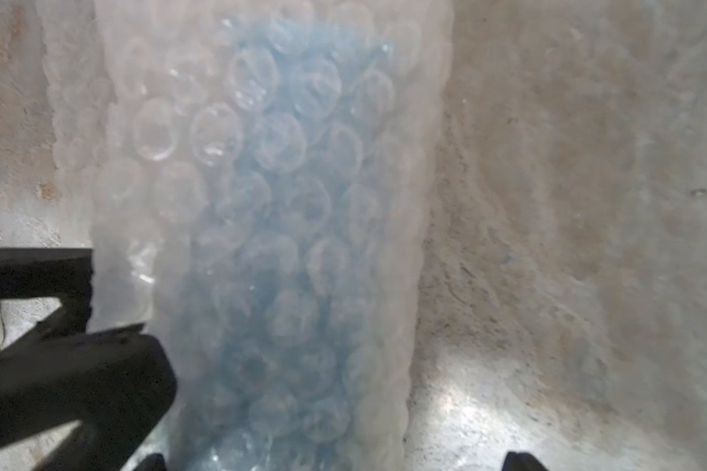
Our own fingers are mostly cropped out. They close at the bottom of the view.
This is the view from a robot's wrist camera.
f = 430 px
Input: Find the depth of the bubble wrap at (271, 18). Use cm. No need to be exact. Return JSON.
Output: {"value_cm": 8}
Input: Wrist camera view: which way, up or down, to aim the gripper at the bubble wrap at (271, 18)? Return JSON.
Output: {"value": "up"}
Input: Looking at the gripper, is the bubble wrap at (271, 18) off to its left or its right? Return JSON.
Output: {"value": "left"}
